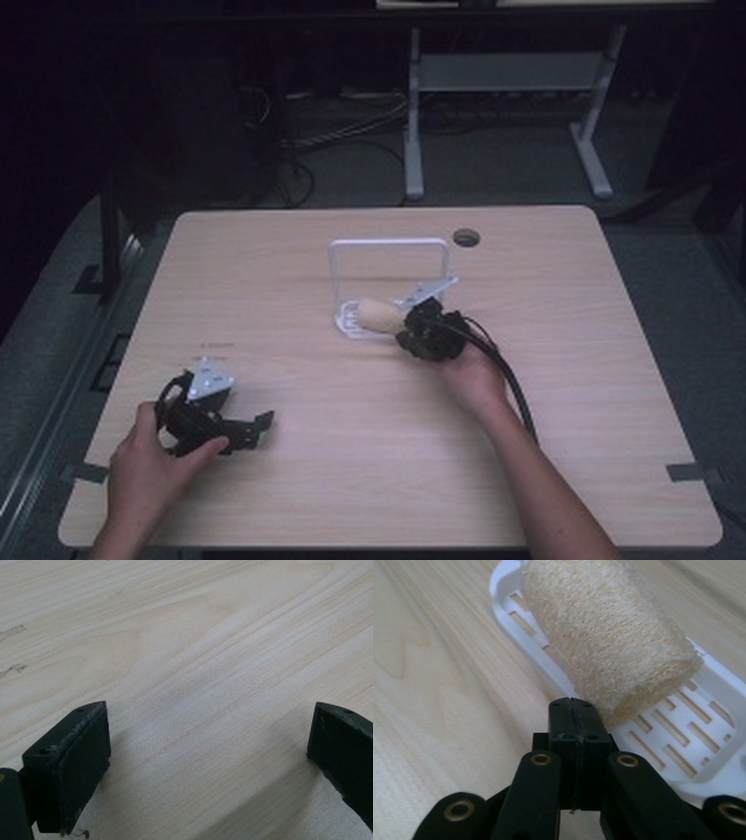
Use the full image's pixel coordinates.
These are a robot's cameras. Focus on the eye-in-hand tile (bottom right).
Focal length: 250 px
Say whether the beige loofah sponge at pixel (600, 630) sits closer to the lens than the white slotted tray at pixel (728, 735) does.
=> yes
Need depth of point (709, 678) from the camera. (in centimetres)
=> 13.0 centimetres
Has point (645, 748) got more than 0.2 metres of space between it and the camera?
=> no
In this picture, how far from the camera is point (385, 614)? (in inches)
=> 5.7 inches
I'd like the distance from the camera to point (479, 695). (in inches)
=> 5.0 inches
